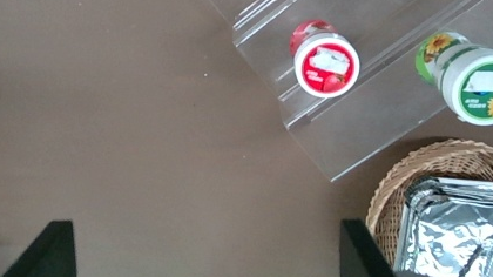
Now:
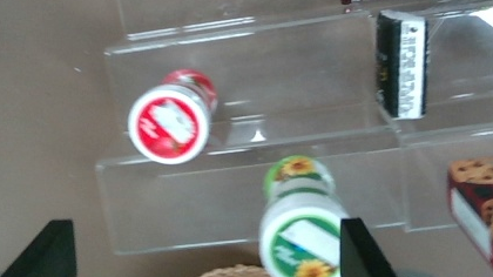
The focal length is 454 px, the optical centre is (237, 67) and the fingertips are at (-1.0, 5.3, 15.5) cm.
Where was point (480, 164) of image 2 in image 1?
out of view
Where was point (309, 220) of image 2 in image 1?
[479, 70]
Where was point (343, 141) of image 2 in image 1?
[459, 6]
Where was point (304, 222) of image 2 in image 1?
[477, 73]
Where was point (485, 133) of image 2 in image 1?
out of view
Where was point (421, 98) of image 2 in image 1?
out of view
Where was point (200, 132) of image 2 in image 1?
[352, 57]
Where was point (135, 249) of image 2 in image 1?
[343, 170]
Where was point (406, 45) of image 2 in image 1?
out of view
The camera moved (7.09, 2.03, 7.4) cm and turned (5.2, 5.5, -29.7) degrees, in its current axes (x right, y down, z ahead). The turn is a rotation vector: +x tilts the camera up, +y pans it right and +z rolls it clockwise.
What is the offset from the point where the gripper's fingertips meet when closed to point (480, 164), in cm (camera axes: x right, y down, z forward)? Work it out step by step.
Same point in image 1: out of view, so can't triangulate
Estimated depth ≈ 31.8 cm
Right of the camera ≈ 17.2 cm
Down from the camera ≈ 6.9 cm
Offset = (right, down, depth) - fingertips = (17.2, 6.9, 31.8) - (-1.0, 5.3, 15.5) = (18.2, 1.6, 16.3) cm
Would closing now pinch that exact spot? no
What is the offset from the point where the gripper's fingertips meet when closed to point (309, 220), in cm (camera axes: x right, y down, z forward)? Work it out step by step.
Same point in image 1: (479, 70)
Lens distortion: small
Without the rotation = (479, 70) rotated by (-5.2, -5.5, 29.7) degrees = (389, 214)
Shift in x = 389 - 309 = 80 px
Pixels from centre = 389 - 237 = 152 px
Depth = (focal length × move right - pixels from centre × move ahead) / shift = (454 × 7.09 - 152 × 7.4) / 80 = (3218.86 - 1124.8) / 80 = 2094.06 / 80 = 26.2 cm
Right of the camera = (x - centre x) × depth / focal length = (309 - 237) × 26.2 / 454 = 4.2 cm
Down from the camera = (y - centre y) × depth / focal length = (220 - 67) × 26.2 / 454 = 8.8 cm
Offset = (right, down, depth) - fingertips = (4.2, 8.8, 26.2) - (-1.0, 5.3, 15.5) = (5.2, 3.5, 10.7) cm
Would closing now pinch that exact spot? no
